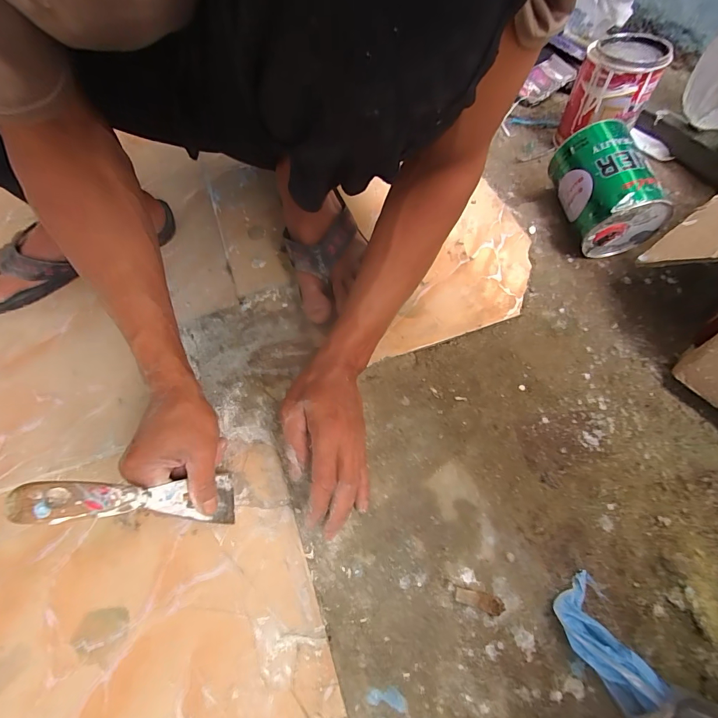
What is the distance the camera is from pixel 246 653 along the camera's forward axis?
31.4cm

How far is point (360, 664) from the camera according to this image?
0.313 meters

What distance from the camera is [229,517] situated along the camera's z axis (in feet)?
1.183

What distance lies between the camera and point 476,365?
0.437 m

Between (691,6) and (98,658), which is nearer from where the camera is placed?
(98,658)

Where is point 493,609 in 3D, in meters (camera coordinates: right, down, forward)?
(0.120, 0.223, 0.331)

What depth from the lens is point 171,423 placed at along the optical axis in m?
0.318

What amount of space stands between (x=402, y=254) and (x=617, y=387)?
0.960ft

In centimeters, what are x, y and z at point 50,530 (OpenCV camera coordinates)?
(-29.7, 16.5, 35.9)

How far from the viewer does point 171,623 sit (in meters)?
0.325

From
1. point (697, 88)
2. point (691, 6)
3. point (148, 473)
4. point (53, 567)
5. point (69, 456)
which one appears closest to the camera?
point (148, 473)

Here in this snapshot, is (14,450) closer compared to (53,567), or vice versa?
(53,567)

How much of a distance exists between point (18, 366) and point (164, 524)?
0.907ft

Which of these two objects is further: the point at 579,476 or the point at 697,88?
the point at 697,88

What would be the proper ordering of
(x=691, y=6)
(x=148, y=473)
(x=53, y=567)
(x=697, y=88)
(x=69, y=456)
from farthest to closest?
(x=691, y=6), (x=697, y=88), (x=69, y=456), (x=53, y=567), (x=148, y=473)

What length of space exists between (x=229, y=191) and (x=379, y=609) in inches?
22.80

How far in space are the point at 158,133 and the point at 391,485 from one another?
1.565 feet

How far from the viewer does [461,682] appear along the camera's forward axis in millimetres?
309

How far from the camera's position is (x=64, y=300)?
1.560 feet

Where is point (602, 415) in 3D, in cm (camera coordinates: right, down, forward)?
(26.8, 6.3, 41.0)

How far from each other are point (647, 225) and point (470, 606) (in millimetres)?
491

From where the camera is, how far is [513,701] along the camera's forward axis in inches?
11.93

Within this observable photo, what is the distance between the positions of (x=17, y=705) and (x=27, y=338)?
370 mm
